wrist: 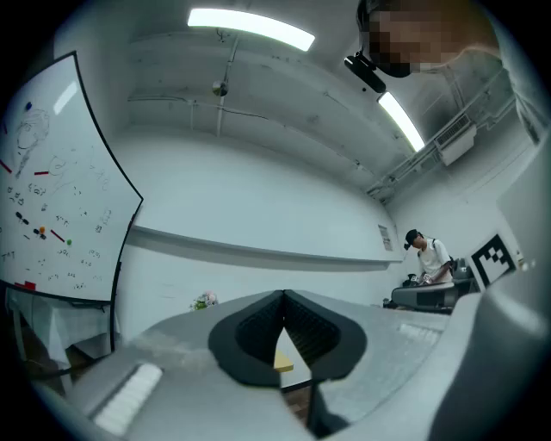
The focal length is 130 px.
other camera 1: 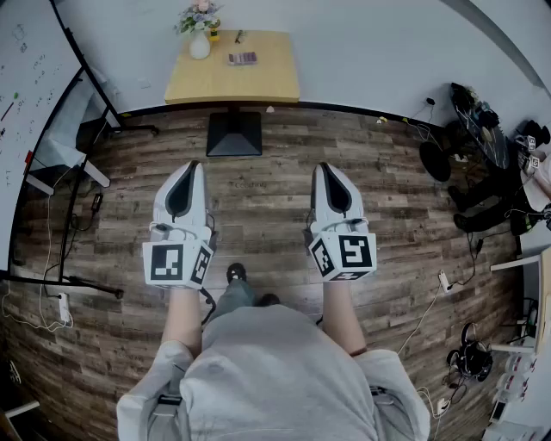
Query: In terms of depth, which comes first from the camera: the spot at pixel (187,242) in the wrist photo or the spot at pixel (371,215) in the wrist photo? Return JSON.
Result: {"estimate": "spot at pixel (187,242) in the wrist photo"}
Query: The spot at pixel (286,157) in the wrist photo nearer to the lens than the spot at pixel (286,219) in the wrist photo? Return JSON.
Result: {"estimate": false}
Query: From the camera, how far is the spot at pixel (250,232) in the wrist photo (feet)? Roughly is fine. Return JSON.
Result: {"estimate_ft": 4}
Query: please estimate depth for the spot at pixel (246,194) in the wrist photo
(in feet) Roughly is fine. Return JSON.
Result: {"estimate_ft": 4}
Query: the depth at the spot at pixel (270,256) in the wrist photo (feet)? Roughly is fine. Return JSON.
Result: {"estimate_ft": 4}
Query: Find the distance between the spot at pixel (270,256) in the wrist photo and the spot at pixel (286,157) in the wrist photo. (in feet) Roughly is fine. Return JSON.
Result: {"estimate_ft": 5}
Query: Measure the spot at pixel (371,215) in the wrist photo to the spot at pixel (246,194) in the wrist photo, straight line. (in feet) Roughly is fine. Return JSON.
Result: {"estimate_ft": 8}
